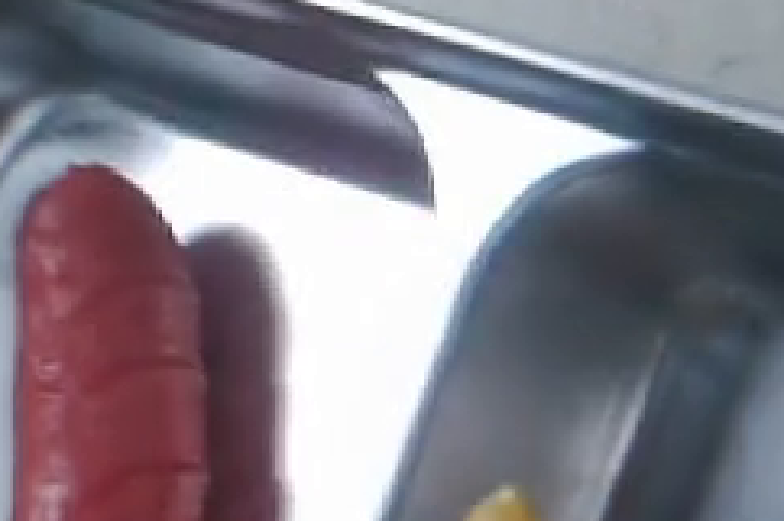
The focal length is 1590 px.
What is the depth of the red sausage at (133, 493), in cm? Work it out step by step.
Actual size ≈ 2.6 cm
Opposite edges: (17, 485), (201, 498)
Size in the image = √((201 - 17)² + (498 - 485)²) = 184 px
Depth = focal length · actual size / size in the image = 1590 · 2.6 / 184 = 22.5 cm
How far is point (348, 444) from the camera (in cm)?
24.5
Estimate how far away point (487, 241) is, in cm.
18.4
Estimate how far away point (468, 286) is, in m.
0.185
